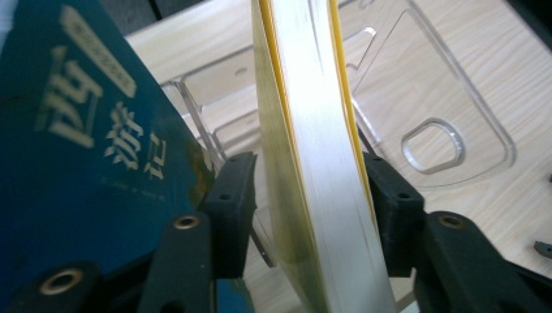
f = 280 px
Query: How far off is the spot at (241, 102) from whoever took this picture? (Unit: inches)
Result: 12.4
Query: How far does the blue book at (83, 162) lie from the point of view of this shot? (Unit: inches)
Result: 3.6
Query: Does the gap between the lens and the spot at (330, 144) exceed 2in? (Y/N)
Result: Y
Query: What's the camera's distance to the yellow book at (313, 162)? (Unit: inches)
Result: 2.9
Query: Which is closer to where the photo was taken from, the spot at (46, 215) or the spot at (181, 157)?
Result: spot at (46, 215)
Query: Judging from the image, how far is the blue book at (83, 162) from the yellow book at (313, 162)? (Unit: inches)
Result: 2.9
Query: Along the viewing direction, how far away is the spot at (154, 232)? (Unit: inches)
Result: 5.3
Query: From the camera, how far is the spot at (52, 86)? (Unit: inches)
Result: 3.0
